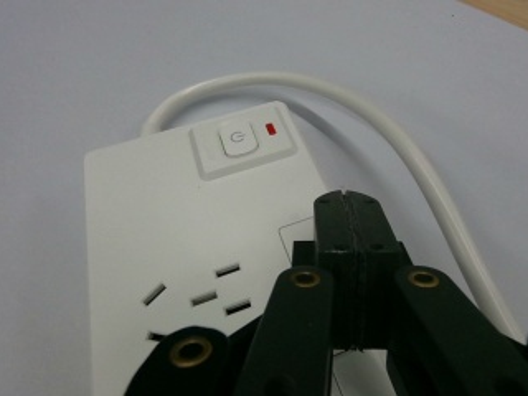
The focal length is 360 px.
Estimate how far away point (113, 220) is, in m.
0.125
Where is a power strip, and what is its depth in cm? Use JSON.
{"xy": [203, 190], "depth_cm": 13.1}
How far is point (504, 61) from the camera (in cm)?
21.1
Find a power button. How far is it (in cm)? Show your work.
Pixel: (236, 134)
Edge pixels: (223, 143), (253, 133)
Size in pixels = √((253 - 223)² + (143 - 133)²) = 32 px
Physical size ≈ 1.2 cm
Distance = focal length · physical size / size in pixels = 360 · 1.2 / 32 = 13.5 cm
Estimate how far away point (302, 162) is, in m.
0.137
